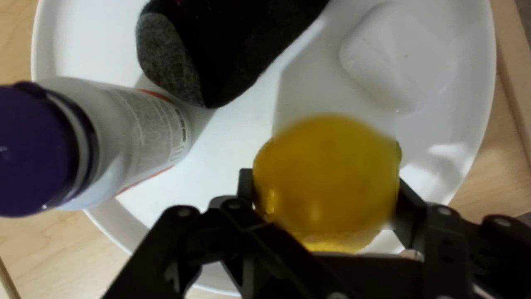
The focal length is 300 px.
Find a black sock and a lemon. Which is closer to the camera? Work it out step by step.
Black sock: at (232, 45), depth ≈ 16.8 cm
Lemon: at (327, 165), depth ≈ 13.3 cm
Depths: 13.3 < 16.8
Closer: lemon
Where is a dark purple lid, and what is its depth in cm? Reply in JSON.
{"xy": [37, 149], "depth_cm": 8.8}
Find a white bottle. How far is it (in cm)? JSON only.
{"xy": [141, 133], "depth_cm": 12.4}
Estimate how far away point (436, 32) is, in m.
0.178
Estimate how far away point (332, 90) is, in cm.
19.0
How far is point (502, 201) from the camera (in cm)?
20.3
